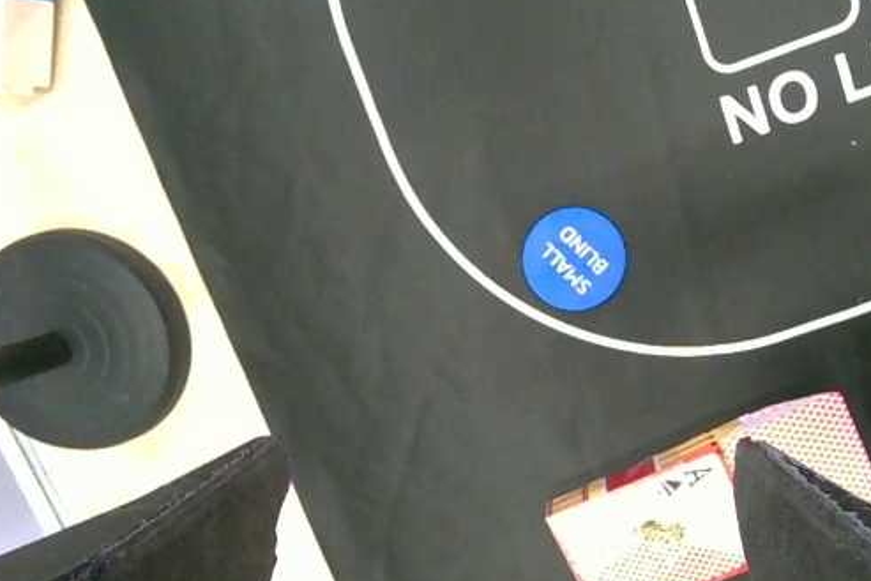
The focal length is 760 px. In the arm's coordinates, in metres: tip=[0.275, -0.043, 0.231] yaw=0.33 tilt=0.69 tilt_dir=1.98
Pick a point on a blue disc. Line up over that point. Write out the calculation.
Blue disc: pixel (573, 248)
Where the gripper would land: (558, 306)
Offset right in the image ≈ 0.007 m
Offset up in the image ≈ 0.028 m
Image right, in the arm's axes = (cos(yaw), sin(yaw)) = (cos(0.33), sin(0.33)) = (0.946, 0.324)
Image up, in the arm's axes = (-sin(yaw), cos(yaw)) = (-0.324, 0.946)
Move = offset right · image right + offset up · image up = 0.007 · (0.946, 0.324) + 0.028 · (-0.324, 0.946) = (-0.002, 0.029) m
Goal = tip + move = (0.275, -0.043) + (-0.002, 0.029) = (0.273, -0.014) m
Length of the move = √((-0.002)² + 0.029²) = 0.029 m
Lined up before moving (within 0.02 m)? 0.029 ≥ 0.02, so no
